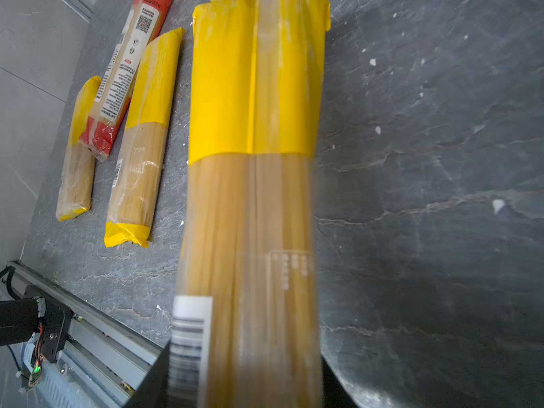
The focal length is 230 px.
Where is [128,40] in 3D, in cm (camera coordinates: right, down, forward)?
(-24.7, -26.2, 36.1)

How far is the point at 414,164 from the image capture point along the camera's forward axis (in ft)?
0.550

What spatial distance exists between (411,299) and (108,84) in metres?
0.494

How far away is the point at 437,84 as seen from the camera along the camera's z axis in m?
0.173

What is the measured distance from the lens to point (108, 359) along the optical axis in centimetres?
25.9

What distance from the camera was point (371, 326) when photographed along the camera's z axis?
0.157 meters

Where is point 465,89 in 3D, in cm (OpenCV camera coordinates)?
(12.3, -6.9, 16.5)

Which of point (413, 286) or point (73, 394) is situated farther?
point (73, 394)

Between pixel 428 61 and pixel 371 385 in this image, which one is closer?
pixel 371 385

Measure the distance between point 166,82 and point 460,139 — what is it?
324mm

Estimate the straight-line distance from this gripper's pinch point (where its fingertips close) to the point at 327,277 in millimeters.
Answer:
97

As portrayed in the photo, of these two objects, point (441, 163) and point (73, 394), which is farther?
point (73, 394)

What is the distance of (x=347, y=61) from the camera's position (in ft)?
0.675

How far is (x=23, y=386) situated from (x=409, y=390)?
560 millimetres

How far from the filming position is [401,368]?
14.7 centimetres

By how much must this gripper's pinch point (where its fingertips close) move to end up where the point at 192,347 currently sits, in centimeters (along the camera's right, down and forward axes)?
(-0.7, -1.6, -3.7)

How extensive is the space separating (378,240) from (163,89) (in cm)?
31.0

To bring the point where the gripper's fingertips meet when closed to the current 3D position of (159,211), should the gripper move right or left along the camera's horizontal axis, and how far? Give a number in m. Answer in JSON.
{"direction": "left", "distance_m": 0.132}

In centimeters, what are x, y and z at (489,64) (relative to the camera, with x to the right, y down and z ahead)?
(13.4, -8.2, 16.3)

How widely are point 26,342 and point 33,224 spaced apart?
256mm

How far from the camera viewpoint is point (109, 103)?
356mm

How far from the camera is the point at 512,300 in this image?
5.32 inches

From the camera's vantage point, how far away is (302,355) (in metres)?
0.058

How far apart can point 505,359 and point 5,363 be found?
72.0cm

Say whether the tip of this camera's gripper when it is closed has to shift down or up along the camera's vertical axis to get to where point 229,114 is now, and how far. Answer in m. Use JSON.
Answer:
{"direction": "up", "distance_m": 0.085}

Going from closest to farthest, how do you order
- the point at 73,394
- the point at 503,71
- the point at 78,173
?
the point at 503,71 → the point at 73,394 → the point at 78,173

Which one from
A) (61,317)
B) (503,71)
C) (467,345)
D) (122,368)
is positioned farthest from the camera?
(61,317)
